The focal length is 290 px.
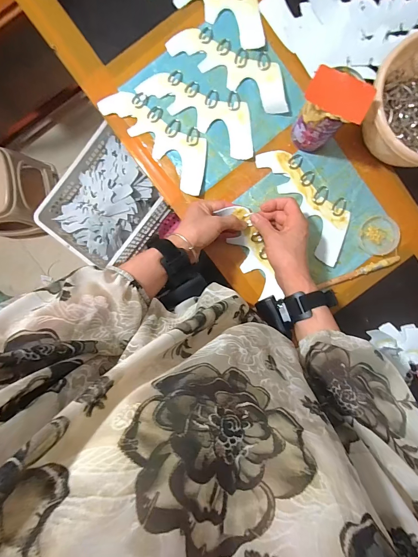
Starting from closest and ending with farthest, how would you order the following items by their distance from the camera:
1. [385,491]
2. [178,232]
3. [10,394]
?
[10,394], [385,491], [178,232]

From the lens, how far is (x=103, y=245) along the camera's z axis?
1059 millimetres

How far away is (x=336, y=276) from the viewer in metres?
0.497

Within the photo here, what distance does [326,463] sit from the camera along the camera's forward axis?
18.4 centimetres

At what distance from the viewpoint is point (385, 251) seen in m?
0.492

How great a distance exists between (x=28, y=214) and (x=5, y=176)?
5.11 inches

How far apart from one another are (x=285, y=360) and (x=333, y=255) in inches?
10.23

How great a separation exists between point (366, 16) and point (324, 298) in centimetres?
45.8

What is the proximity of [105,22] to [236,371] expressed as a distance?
1.911 ft

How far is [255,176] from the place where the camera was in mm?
494

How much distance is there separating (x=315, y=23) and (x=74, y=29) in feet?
1.272

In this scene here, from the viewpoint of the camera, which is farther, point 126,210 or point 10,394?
point 126,210

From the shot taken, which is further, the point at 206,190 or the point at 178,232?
the point at 206,190

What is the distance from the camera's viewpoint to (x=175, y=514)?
13.6 centimetres

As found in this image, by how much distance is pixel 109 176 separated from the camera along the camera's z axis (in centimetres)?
100.3

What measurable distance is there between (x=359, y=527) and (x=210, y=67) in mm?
585

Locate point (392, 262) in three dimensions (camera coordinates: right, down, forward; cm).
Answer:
(30.5, -2.6, 48.6)

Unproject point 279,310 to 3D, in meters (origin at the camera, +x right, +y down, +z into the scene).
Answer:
(0.100, 0.045, 0.415)

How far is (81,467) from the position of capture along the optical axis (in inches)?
5.58

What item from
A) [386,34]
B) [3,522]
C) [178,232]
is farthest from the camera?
[386,34]

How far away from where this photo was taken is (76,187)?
1.037 meters

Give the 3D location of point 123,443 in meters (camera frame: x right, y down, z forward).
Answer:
(-0.045, 0.087, 0.153)
